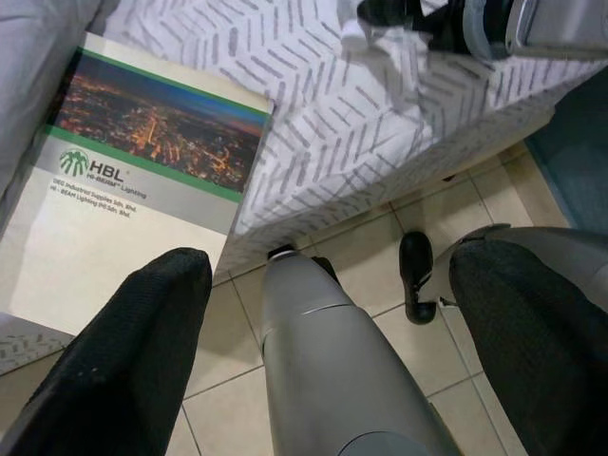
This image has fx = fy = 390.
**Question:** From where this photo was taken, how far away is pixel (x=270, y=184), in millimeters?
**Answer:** Roughly 391 millimeters.

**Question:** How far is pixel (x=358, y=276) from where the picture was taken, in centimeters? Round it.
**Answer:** Roughly 83 centimeters.

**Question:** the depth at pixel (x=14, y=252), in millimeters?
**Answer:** Roughly 362 millimeters.

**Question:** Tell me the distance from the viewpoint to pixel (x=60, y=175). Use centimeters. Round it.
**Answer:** Roughly 36 centimeters.

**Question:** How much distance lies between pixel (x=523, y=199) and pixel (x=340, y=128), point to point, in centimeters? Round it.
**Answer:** Roughly 65 centimeters.

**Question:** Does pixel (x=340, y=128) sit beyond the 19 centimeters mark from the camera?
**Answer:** Yes.

